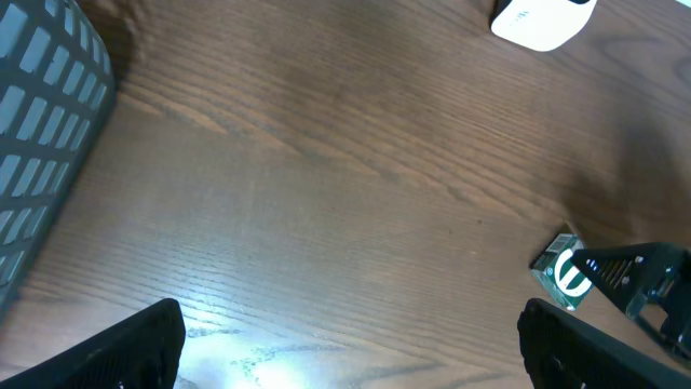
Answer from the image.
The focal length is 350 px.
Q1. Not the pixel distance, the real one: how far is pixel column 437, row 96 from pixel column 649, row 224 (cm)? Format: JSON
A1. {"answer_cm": 33.5}

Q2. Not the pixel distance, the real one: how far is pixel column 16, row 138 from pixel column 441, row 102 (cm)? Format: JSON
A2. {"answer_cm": 36.2}

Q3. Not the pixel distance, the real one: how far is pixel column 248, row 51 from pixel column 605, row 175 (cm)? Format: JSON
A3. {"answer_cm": 45.2}

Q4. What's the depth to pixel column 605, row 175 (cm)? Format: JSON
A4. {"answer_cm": 44.2}

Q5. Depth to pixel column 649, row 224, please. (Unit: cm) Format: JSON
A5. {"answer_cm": 45.5}

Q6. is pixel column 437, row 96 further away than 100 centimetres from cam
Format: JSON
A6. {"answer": false}

